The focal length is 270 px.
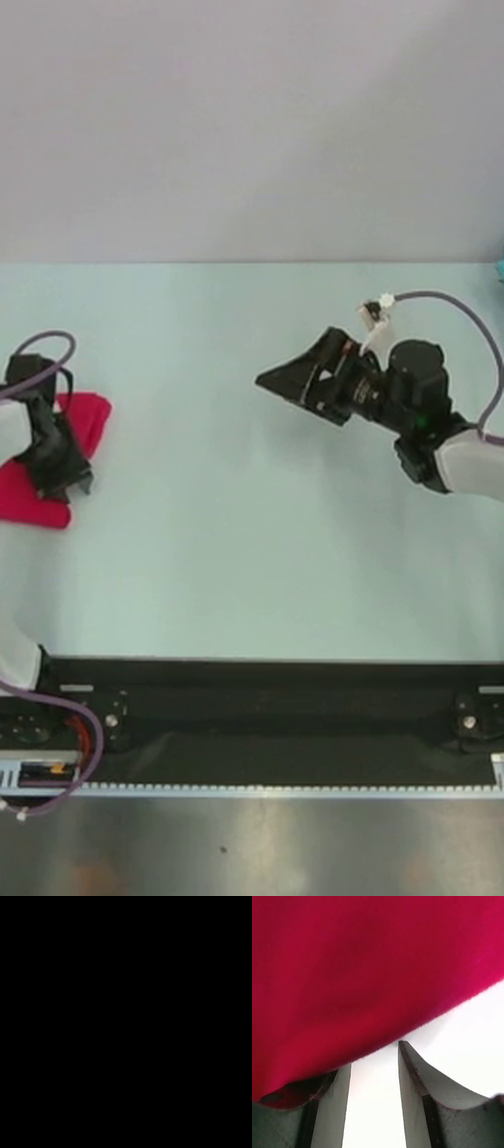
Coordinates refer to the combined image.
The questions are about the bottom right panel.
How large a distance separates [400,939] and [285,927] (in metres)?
0.05

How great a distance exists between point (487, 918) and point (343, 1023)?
7.1cm

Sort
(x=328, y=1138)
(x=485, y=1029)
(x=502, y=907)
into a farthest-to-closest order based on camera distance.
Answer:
1. (x=485, y=1029)
2. (x=502, y=907)
3. (x=328, y=1138)

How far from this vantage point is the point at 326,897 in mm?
100

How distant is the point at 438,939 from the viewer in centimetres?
10.5

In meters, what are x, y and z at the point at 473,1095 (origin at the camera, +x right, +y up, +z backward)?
(0.027, -0.021, -0.076)

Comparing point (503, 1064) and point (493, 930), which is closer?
point (493, 930)

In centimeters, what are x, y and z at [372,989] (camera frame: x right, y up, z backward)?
(-0.2, 1.4, -11.4)

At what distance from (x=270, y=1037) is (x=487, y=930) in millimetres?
105

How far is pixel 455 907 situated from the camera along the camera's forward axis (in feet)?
0.32

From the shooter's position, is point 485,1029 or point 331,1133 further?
point 485,1029

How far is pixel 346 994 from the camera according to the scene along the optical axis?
115 millimetres

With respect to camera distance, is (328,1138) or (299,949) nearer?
(328,1138)

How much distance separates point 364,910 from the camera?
101 mm

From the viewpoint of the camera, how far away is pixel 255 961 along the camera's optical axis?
0.11 metres

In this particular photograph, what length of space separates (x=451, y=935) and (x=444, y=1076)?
5.4cm

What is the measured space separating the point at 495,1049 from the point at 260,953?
0.468 feet

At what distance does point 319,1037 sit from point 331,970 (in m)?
0.03

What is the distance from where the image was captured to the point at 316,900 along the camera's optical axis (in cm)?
10.0

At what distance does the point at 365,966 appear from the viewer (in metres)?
0.11

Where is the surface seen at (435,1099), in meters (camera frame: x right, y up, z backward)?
(0.015, -0.020, -0.069)

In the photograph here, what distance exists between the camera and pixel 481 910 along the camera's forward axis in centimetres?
9.9

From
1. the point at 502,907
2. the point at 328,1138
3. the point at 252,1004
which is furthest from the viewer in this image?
the point at 252,1004
